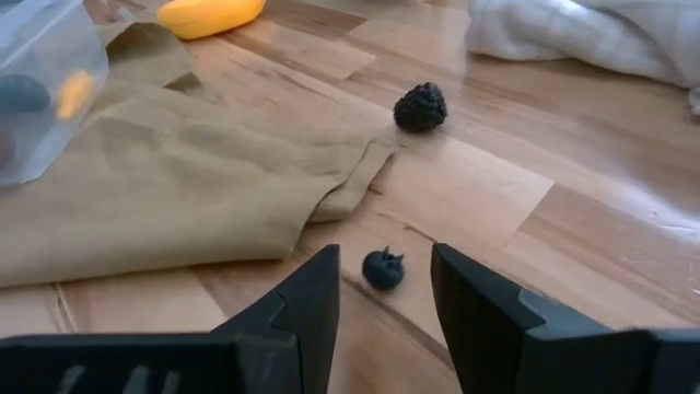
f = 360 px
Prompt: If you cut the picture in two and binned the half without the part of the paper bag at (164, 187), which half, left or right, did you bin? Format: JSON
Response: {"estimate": "right"}

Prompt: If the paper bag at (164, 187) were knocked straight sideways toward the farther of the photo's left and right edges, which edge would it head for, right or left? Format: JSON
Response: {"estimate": "right"}

